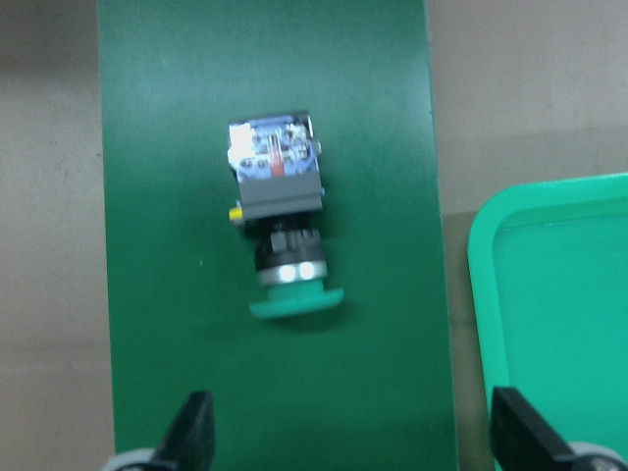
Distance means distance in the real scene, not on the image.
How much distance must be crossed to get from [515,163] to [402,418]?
17.5cm

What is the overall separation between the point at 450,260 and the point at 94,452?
23.6cm

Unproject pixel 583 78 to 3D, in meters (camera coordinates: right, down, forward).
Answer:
(0.170, -0.099, 0.292)

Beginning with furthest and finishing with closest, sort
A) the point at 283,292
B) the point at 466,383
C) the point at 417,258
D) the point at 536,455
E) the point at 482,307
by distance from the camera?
1. the point at 466,383
2. the point at 482,307
3. the point at 417,258
4. the point at 283,292
5. the point at 536,455

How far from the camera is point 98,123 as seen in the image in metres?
0.265

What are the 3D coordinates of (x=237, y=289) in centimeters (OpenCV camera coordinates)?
(-3.6, 2.5, 19.7)

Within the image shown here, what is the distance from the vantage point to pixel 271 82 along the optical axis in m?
0.202

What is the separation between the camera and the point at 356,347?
20.1cm

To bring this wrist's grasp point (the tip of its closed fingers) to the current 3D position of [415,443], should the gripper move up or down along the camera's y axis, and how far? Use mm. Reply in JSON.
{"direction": "down", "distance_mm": 34}

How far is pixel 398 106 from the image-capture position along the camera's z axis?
0.678 ft

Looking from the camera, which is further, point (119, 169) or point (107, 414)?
point (107, 414)

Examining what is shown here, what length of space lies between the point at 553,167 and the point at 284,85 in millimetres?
187

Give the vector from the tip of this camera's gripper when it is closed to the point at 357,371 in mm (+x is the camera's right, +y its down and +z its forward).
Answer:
(6, 1, 41)

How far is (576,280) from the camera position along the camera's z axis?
283 millimetres

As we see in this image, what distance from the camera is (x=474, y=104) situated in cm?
28.6

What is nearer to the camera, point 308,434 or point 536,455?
point 536,455

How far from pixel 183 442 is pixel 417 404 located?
0.395ft

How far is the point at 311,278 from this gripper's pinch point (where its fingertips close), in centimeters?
4.9

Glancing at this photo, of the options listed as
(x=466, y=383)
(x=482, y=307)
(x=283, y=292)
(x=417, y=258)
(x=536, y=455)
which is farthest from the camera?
(x=466, y=383)

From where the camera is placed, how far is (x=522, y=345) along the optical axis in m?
0.278

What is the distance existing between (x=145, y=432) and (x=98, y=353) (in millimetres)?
88

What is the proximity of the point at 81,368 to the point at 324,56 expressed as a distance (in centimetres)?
21.6

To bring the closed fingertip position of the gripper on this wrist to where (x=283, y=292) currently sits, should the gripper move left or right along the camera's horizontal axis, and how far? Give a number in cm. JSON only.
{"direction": "left", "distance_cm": 2.6}

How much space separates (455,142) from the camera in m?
0.283

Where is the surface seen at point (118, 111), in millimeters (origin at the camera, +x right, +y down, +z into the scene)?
(-87, -52, 196)

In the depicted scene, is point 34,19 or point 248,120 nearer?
point 248,120

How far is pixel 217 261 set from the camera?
197 millimetres
